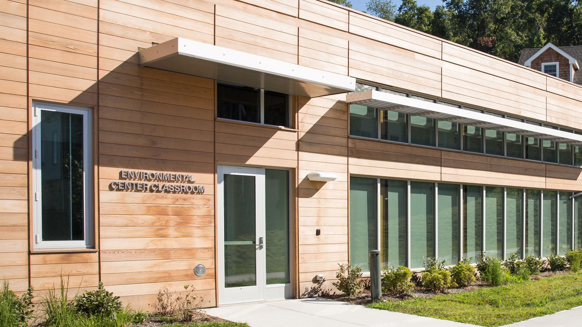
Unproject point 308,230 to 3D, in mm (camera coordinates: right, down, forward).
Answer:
(349, 1334, 11328)

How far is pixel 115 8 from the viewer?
29.2ft

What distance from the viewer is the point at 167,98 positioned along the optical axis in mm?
9453

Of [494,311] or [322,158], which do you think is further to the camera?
[322,158]

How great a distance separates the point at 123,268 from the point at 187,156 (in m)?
2.09

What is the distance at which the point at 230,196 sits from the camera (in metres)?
10.3

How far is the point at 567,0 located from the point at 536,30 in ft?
12.0

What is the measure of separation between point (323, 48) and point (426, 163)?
4.13 metres

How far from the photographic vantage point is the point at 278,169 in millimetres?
11109

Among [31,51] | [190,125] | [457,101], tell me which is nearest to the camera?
[31,51]

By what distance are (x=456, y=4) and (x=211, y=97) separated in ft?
130

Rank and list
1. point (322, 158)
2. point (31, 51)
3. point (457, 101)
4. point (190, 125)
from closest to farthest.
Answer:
point (31, 51) < point (190, 125) < point (322, 158) < point (457, 101)

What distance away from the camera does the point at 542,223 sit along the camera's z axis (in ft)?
59.3

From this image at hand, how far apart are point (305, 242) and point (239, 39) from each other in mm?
4096

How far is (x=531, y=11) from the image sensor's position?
4697 cm

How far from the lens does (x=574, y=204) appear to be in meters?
19.6

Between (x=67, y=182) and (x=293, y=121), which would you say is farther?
(x=293, y=121)

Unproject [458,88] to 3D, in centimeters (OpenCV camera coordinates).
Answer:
(436, -196, 1495)

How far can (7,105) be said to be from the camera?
25.7ft

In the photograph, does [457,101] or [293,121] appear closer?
[293,121]

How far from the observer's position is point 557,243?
18.5 m

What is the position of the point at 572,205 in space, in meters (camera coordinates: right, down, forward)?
(9.55, 1.41, 19.42)

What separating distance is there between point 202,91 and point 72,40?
2294 millimetres
